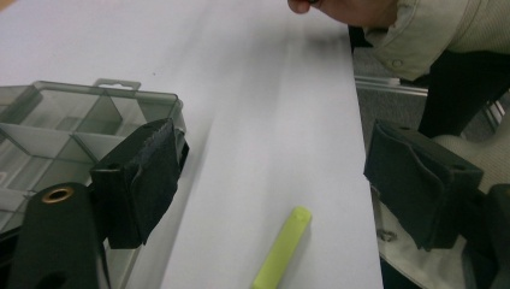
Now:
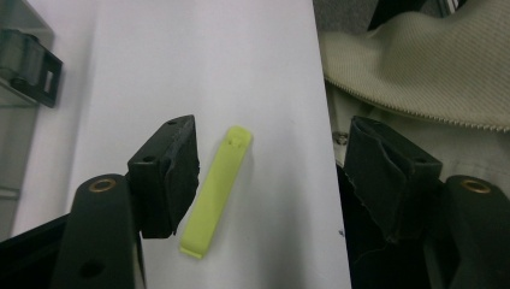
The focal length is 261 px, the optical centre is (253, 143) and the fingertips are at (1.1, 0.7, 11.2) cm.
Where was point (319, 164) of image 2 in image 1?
[362, 240]
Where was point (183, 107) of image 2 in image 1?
[262, 188]
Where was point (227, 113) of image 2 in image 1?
[294, 196]
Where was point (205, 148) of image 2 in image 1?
[275, 220]
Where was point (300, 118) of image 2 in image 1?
[348, 205]
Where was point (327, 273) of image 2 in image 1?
out of view
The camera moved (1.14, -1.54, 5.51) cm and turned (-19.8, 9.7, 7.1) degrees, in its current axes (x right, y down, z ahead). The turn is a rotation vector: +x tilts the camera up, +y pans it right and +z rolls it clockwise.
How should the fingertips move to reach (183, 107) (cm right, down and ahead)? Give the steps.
In image 1: (262, 188)
Lens distortion: small
Without the rotation = (262, 188) rotated by (19.8, -9.7, -7.1) degrees = (217, 98)
Shift in x = 217 - 183 = 34 px
Pixels from centre = 217 - 253 = -36 px
Depth = (focal length * move right - pixels from centre * move ahead) / shift = (261 * 1.14 - (-36) * 5.51) / 34 = (297.54 - (-198.36)) / 34 = 495.9 / 34 = 14.6 cm
Right of the camera = (x - centre x) * depth / focal length = (183 - 253) * 14.6 / 261 = -3.9 cm
Down from the camera = (y - centre y) * depth / focal length = (107 - 143) * 14.6 / 261 = -2.0 cm
From the fingertips = (right, down, depth) - fingertips = (-3.9, -2.0, 14.6) - (1.1, 0.7, 11.2) = (-5.0, -2.7, 3.4) cm
If I closed now, would that point be between the fingertips? no
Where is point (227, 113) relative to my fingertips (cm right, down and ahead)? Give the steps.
In image 1: (294, 196)
Lens distortion: small
Without the rotation = (294, 196) rotated by (19.8, -9.7, -7.1) degrees = (250, 102)
Shift in x = 250 - 227 = 23 px
Pixels from centre = 250 - 253 = -3 px
Depth = (focal length * move right - pixels from centre * move ahead) / shift = (261 * 1.14 - (-3) * 5.51) / 23 = (297.54 - (-16.53)) / 23 = 314.07 / 23 = 13.7 cm
Right of the camera = (x - centre x) * depth / focal length = (227 - 253) * 13.7 / 261 = -1.4 cm
Down from the camera = (y - centre y) * depth / focal length = (113 - 143) * 13.7 / 261 = -1.6 cm
From the fingertips = (right, down, depth) - fingertips = (-1.4, -1.6, 13.7) - (1.1, 0.7, 11.2) = (-2.5, -2.3, 2.5) cm
If I closed now, would that point be between the fingertips? no
